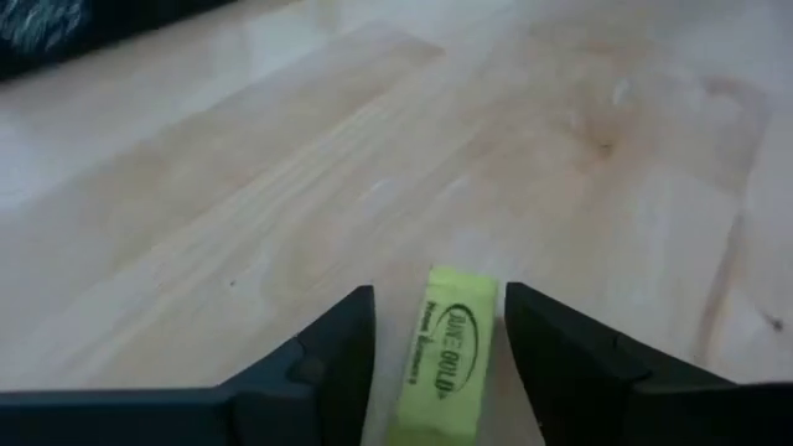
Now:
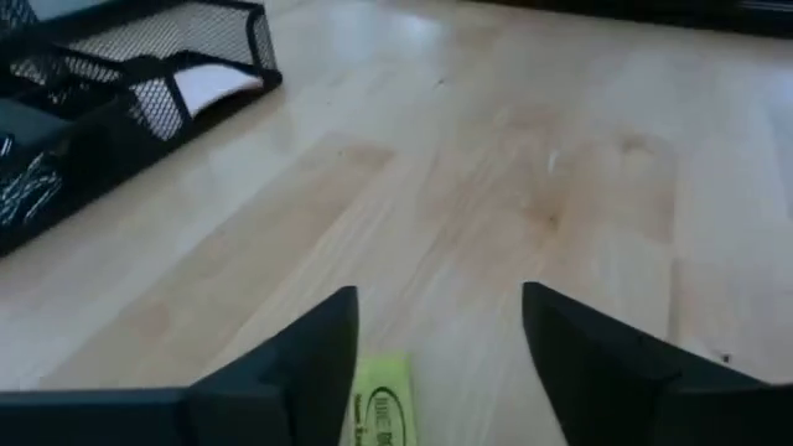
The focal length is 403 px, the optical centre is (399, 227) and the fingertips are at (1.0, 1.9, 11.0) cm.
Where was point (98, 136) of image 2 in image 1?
out of view
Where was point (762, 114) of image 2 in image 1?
out of view
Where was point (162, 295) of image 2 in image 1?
[163, 146]
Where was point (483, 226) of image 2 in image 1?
[524, 140]
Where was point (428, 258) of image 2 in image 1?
[451, 162]
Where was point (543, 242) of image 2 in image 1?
[589, 168]
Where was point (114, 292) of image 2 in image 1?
[117, 134]
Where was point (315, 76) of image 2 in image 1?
out of view
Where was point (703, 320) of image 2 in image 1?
[760, 281]
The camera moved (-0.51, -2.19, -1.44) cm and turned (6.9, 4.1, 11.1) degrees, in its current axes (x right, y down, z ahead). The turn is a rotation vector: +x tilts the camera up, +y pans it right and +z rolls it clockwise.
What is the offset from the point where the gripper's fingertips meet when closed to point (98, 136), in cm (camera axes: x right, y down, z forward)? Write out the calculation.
Same point in image 1: out of view, so can't triangulate
Depth: about 19.6 cm
Right of the camera: about -14.9 cm
Down from the camera: about -4.5 cm
From the fingertips = (right, down, depth) - fingertips = (-14.9, -4.5, 19.6) - (1.0, 1.9, 11.0) = (-15.9, -6.4, 8.6) cm
Between the fingers? no
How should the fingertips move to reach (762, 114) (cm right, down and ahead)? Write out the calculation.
Same point in image 1: out of view, so can't triangulate
Depth: about 23.3 cm
Right of the camera: about 21.3 cm
Down from the camera: about -6.6 cm
From the fingertips = (right, down, depth) - fingertips = (21.3, -6.6, 23.3) - (1.0, 1.9, 11.0) = (20.3, -8.5, 12.3) cm
Between the fingers? no
